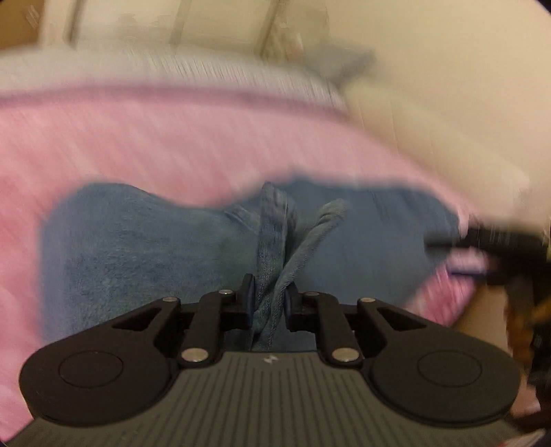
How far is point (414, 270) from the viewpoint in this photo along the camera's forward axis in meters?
0.307

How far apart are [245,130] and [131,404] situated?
0.672 metres

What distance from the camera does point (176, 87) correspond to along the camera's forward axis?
0.747m

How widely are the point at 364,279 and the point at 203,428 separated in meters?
0.261

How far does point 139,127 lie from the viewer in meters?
0.486

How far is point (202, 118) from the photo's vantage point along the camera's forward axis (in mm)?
641

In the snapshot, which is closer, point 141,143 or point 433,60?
point 141,143

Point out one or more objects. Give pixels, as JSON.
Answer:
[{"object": "jeans", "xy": [276, 247]}]

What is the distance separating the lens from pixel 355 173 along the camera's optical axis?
2.081 ft

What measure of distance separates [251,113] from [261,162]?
1.333 ft

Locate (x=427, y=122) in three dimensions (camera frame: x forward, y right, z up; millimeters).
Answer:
(923, 689, 424)

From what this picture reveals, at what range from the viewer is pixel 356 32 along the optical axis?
127.2cm

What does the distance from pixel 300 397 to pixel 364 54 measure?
1.534 meters

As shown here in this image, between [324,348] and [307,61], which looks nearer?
[324,348]

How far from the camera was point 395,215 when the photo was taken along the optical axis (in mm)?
410

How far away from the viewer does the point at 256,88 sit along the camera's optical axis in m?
0.925

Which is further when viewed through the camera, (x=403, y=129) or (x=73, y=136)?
(x=403, y=129)

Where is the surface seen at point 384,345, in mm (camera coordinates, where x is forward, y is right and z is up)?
(63, 33, -37)
